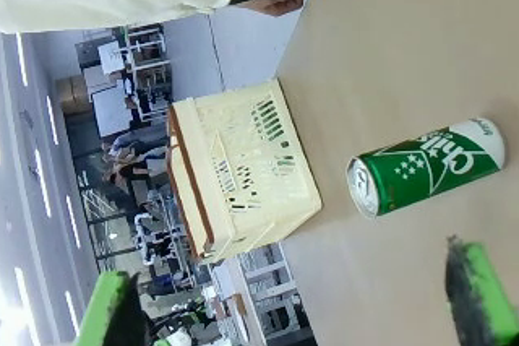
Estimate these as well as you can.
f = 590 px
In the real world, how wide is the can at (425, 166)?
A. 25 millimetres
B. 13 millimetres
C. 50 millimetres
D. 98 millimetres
C

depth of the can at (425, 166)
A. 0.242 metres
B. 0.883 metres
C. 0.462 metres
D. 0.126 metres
C

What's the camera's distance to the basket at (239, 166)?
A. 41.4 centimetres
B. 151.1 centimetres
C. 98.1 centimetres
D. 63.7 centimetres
C

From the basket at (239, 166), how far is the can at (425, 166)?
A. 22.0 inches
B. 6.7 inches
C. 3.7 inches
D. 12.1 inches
A

